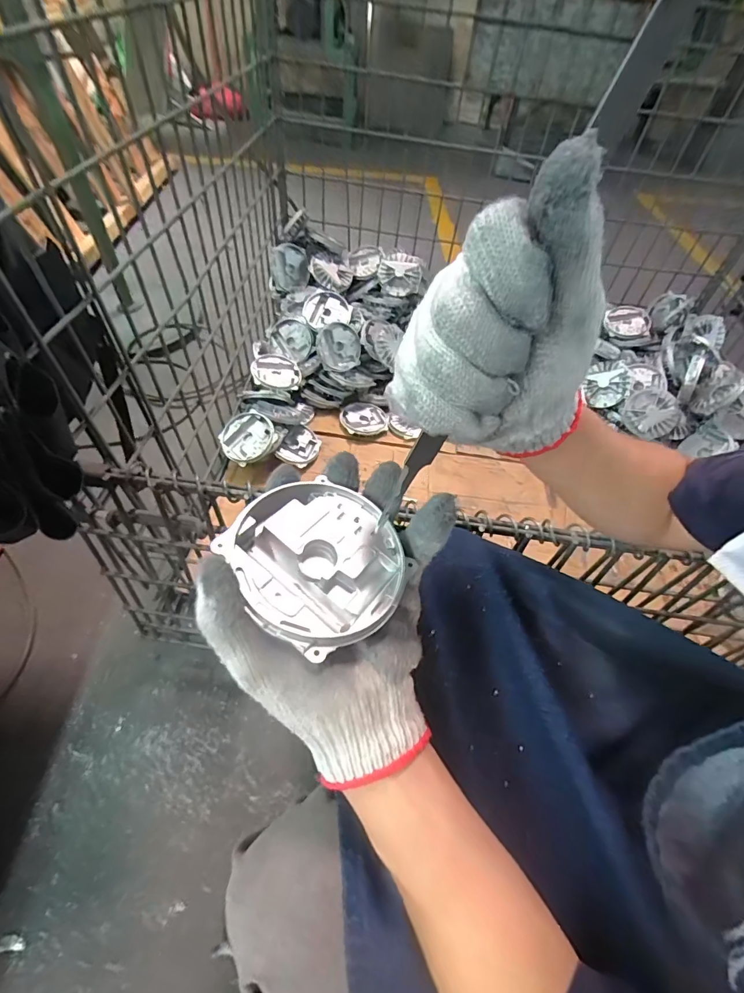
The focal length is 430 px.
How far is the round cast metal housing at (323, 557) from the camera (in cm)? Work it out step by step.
Edges: (269, 488), (369, 637)
Real span ≈ 11.3 cm
Span in the image = √((369 − 269)² + (637 − 488)²) = 179 px
Depth = focal length × real span / span in the image = 430 × 11.3 / 179 = 27.1 cm
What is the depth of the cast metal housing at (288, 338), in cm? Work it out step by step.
Edges: (272, 326), (313, 351)
Real span ≈ 11.9 cm
Span in the image = √((313 − 272)² + (351 − 326)²) = 48 px
Depth = focal length × real span / span in the image = 430 × 11.9 / 48 = 106.6 cm
